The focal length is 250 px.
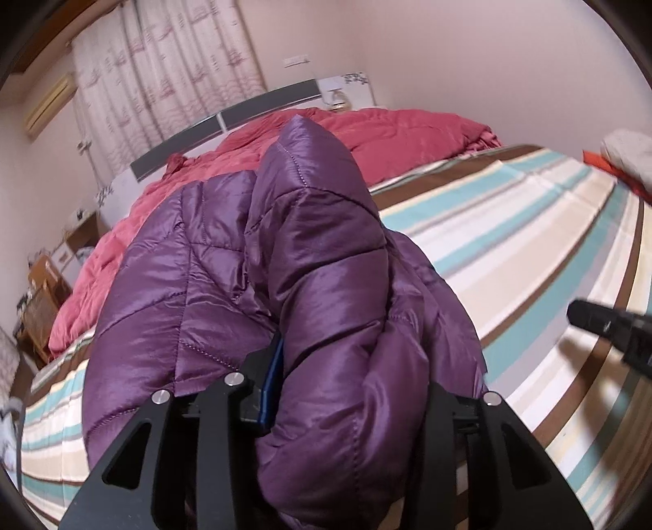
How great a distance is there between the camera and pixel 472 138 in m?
0.615

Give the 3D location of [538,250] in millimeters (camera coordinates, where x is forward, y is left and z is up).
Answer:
(229, -266, 29)

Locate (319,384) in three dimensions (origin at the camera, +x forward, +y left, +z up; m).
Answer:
(0.068, 0.002, -0.032)

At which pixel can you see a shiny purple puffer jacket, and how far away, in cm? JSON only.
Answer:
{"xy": [317, 293], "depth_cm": 8.8}

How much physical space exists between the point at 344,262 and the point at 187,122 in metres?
2.366

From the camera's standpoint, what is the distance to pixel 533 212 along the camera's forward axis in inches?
11.02

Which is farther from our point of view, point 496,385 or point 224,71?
point 224,71

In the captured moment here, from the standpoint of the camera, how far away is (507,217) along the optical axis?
288 millimetres

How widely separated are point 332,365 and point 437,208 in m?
0.343

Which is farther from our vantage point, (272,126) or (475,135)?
(272,126)

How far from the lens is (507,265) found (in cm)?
23.1

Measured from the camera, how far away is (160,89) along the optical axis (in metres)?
1.356

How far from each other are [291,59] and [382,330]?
2625mm

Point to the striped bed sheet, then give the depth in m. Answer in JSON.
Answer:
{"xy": [530, 244], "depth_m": 0.241}

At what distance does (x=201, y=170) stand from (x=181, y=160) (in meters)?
0.491

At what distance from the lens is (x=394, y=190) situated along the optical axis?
0.411 meters

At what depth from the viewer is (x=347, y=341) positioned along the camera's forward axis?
0.077 metres

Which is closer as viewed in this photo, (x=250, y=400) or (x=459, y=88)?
(x=250, y=400)

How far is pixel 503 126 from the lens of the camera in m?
1.004
